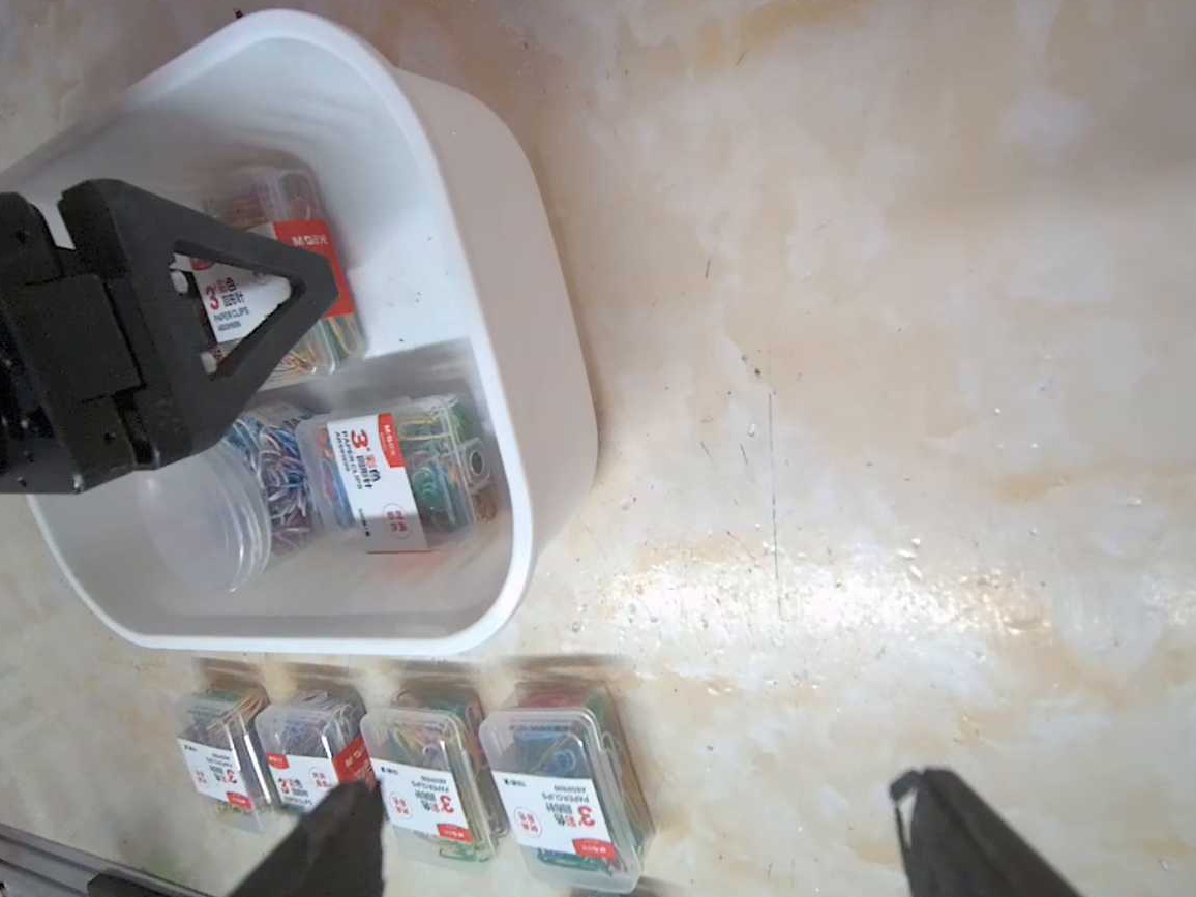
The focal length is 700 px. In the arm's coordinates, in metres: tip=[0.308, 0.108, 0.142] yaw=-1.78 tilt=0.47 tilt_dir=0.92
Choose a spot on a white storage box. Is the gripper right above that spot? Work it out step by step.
White storage box: at (289, 89)
Where the gripper would land: (824, 506)
Error right in the image ≈ -0.158 m
Error up in the image ≈ 0.113 m
Image right, in the arm's axes = (cos(yaw), sin(yaw)) = (cos(-1.78), sin(-1.78)) = (-0.208, -0.978)
Image up, in the arm's axes = (-sin(yaw), cos(yaw)) = (0.978, -0.208)
Move = error right × image right + error up × image up = -0.158 × (-0.208, -0.978) + 0.113 × (0.978, -0.208) = (0.143, 0.131) m
New position = tip + move = (0.308, 0.108) + (0.143, 0.131) = (0.451, 0.239) m
Length of the move = √(0.143² + 0.131²) = 0.194 m
Lined up (within 0.02 m)? 0.194 ≥ 0.02, so no
